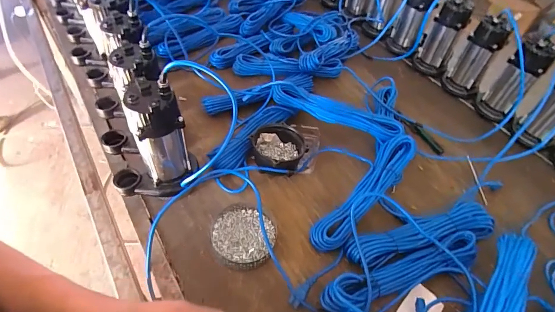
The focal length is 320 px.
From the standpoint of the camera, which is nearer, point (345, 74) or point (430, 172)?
point (430, 172)

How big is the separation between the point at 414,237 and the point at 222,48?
802mm

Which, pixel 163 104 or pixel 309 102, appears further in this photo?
pixel 309 102

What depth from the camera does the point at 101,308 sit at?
310mm

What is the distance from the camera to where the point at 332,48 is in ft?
3.599

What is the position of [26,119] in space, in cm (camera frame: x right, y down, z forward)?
(-145.6, -21.2, 188.1)

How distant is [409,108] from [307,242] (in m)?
0.690

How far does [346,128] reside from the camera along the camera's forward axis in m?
0.899

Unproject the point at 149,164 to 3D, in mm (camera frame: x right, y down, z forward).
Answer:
(-252, 16, 638)

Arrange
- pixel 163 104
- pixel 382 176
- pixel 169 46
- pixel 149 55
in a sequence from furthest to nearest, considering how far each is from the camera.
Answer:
pixel 169 46 > pixel 382 176 > pixel 149 55 > pixel 163 104

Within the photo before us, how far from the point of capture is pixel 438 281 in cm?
68.4

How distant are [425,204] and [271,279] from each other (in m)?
0.436

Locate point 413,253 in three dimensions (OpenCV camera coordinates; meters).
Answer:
(0.280, 0.202, 0.669)

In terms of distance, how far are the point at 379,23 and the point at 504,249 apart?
3.065 feet

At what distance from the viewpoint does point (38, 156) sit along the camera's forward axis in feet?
5.992

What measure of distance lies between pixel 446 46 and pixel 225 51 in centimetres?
73.0

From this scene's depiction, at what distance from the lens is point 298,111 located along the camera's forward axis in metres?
0.883

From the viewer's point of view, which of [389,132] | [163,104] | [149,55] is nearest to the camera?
[163,104]

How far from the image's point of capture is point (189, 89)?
3.283ft

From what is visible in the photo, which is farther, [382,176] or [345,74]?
[345,74]

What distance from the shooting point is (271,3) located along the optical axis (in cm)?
121.0

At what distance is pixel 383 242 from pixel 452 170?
33.2cm

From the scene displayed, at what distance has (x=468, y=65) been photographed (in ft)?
3.373
